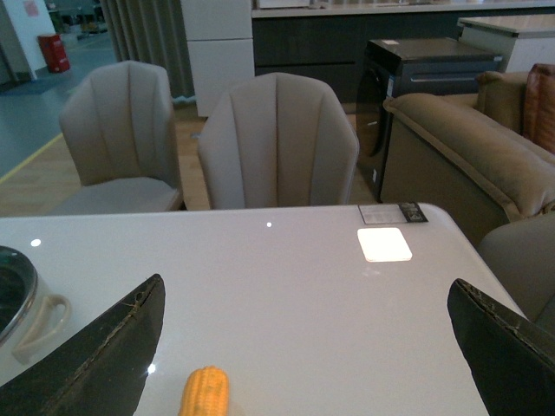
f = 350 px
**Question:** Tell me the horizontal and vertical moves to align the end effector with the corn. Reply in plain English.
**Answer:** Move 8.3cm left and 27.4cm down to align with the corn.

**Question:** Suppose you drive the end effector forward by 7.1cm. Would you still come up short of the corn?
**Answer:** Yes

**Question:** Which direction and how far sideways to align the fingertips with the pot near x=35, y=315? Reply in plain English.
**Answer:** Just about 27.0cm left.

**Question:** Tell me whether the jaws would still fall short of the pot once pushed 10cm along their axis.
**Answer:** Yes

**Question:** In the gripper's own coordinates, how far up or down is the pot from its approach axis? Reply in plain English.
**Answer:** 21.3cm down in the tool frame.

